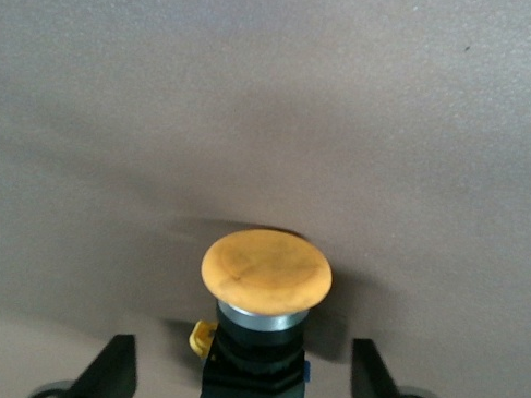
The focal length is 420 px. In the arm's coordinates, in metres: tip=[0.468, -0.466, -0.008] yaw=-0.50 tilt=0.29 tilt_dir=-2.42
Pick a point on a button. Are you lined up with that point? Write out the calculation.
Button: pixel (267, 270)
Going straight down, the gripper lands at: (244, 367)
Offset right in the picture ~ 0.013 m
Offset up in the picture ~ 0.056 m
Picture right, in the arm's axes = (cos(yaw), sin(yaw)) = (cos(-0.50), sin(-0.50)) = (0.878, -0.479)
Picture up, in the arm's axes = (-sin(yaw), cos(yaw)) = (0.479, 0.878)
Move = offset right * picture right + offset up * picture up = 0.013 * (0.878, -0.479) + 0.056 * (0.479, 0.878) = (0.038, 0.043) m
New position = tip + move = (0.468, -0.466) + (0.038, 0.043) = (0.506, -0.423) m
Distance to move = sqrt(0.038**2 + 0.043**2) = 0.057 m
Lined up (within 0.02 m)? 0.057 >= 0.02, so no
